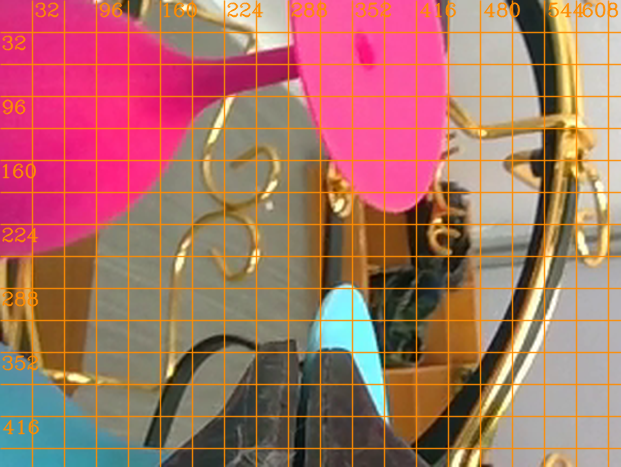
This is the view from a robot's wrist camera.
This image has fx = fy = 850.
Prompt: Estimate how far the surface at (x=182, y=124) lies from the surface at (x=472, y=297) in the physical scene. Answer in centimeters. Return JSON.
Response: {"value_cm": 70.0}

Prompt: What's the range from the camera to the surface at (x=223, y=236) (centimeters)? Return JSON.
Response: {"value_cm": 59.7}

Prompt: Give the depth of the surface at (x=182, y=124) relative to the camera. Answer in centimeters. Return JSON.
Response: {"value_cm": 22.9}

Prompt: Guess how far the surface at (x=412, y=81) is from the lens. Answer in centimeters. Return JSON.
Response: {"value_cm": 20.8}

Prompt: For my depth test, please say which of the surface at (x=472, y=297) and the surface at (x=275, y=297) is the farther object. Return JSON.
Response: {"value": "surface at (x=472, y=297)"}

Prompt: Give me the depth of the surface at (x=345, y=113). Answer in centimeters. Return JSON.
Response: {"value_cm": 17.7}

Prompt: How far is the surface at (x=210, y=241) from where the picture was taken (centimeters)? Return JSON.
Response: {"value_cm": 58.4}

